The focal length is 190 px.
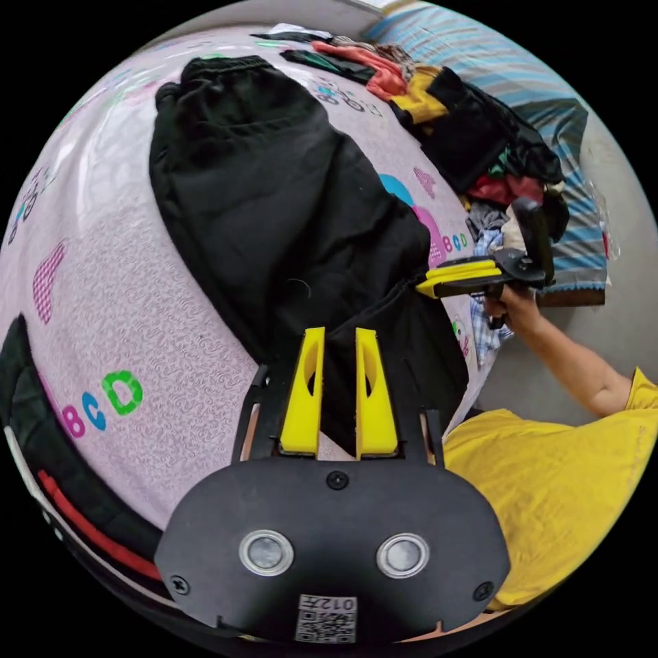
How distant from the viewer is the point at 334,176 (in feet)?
0.676

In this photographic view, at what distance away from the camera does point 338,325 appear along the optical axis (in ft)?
0.738

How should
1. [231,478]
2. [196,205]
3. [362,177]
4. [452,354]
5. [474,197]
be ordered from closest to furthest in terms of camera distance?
[231,478] → [196,205] → [362,177] → [452,354] → [474,197]

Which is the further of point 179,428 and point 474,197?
point 474,197

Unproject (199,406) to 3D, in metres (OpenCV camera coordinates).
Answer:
(-0.135, 0.074, 0.163)

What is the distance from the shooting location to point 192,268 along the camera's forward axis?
14.3cm

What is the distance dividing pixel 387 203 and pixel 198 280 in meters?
0.260

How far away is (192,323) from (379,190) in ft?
0.951

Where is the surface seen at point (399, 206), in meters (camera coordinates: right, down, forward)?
(0.107, -0.200, 0.249)

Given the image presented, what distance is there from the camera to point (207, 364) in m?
0.169

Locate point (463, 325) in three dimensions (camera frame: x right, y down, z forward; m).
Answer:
(0.339, -0.024, 0.423)

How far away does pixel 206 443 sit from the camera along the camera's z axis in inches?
6.38

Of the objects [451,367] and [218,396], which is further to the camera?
[451,367]

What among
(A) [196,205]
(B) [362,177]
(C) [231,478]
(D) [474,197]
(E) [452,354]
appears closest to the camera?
(C) [231,478]

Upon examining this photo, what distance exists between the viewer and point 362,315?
23.3cm

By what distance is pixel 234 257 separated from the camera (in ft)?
0.485

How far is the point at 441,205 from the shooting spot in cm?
39.1

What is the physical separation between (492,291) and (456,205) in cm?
48.3

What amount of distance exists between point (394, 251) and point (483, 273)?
126mm

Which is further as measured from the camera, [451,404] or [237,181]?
[451,404]

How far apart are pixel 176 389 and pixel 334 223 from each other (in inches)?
10.14

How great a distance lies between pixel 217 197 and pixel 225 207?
1.6 cm

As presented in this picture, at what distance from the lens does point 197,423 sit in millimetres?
160
